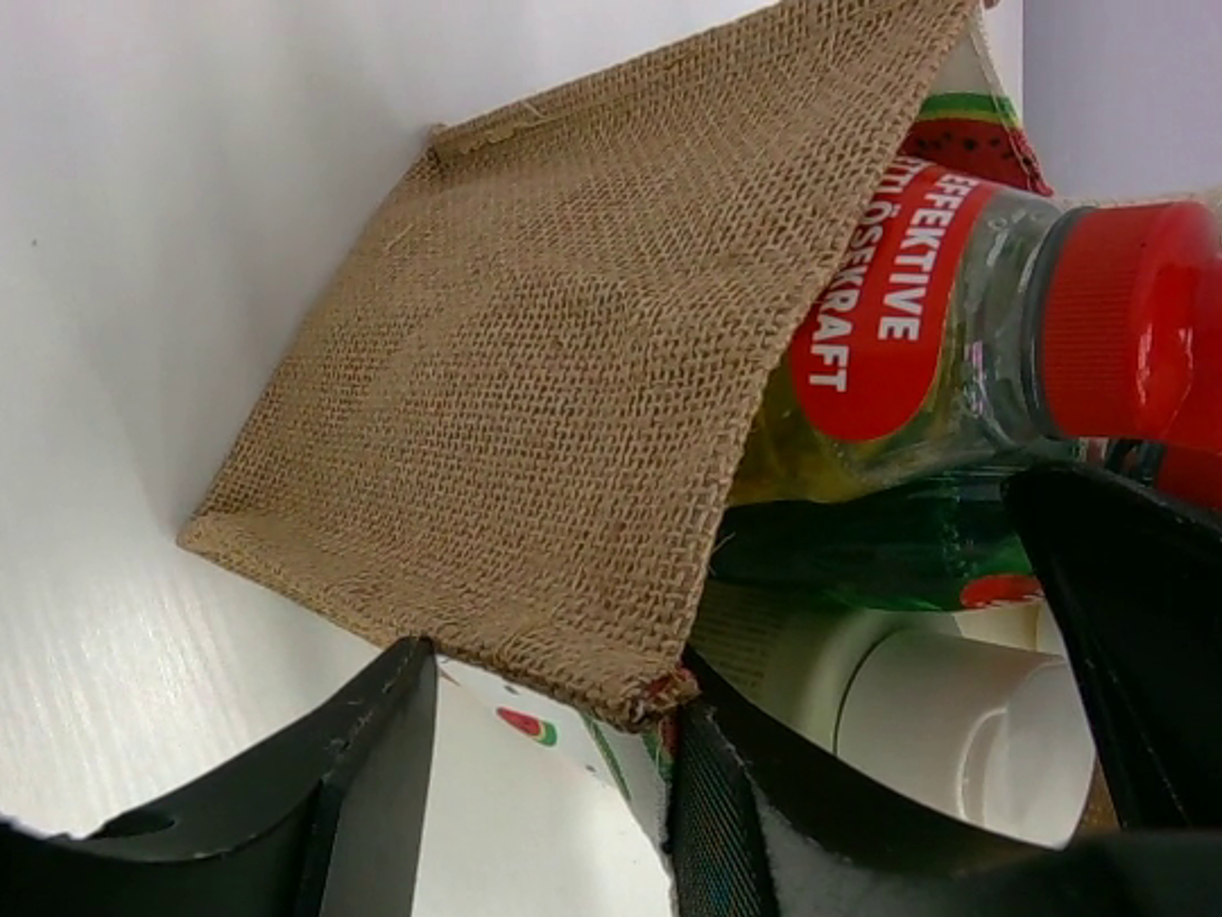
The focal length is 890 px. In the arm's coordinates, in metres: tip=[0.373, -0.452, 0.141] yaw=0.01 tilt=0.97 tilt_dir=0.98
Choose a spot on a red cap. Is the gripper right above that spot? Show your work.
Red cap: pixel (1141, 300)
Going straight down, the gripper lands at: (275, 579)
Offset right in the picture ~ 0.032 m
Offset up in the picture ~ 0.053 m
Picture right, in the arm's axes = (cos(yaw), sin(yaw)) = (cos(0.01), sin(0.01)) = (1.000, 0.010)
Picture up, in the arm's axes = (-sin(yaw), cos(yaw)) = (-0.010, 1.000)
Move = offset right * picture right + offset up * picture up = 0.032 * (1.000, 0.010) + 0.053 * (-0.010, 1.000) = (0.031, 0.053) m
Target = tip + move = (0.373, -0.452) + (0.031, 0.053) = (0.404, -0.399) m
Distance to move = sqrt(0.031**2 + 0.053**2) = 0.061 m
Lined up (within 0.02 m)? 0.061 >= 0.02, so no
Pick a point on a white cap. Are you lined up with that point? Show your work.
White cap: pixel (969, 725)
Going straight down, the gripper lands at: (275, 579)
Offset right in the picture ~ 0.070 m
Offset up in the picture ~ -0.017 m
Picture right, in the arm's axes = (cos(yaw), sin(yaw)) = (cos(0.01), sin(0.01)) = (1.000, 0.010)
Picture up, in the arm's axes = (-sin(yaw), cos(yaw)) = (-0.010, 1.000)
Move = offset right * picture right + offset up * picture up = 0.070 * (1.000, 0.010) + (-0.017) * (-0.010, 1.000) = (0.070, -0.016) m
Target = tip + move = (0.373, -0.452) + (0.070, -0.016) = (0.443, -0.468) m
Distance to move = sqrt(0.070**2 + (-0.016)**2) = 0.072 m
Lined up (within 0.02 m)? 0.072 >= 0.02, so no
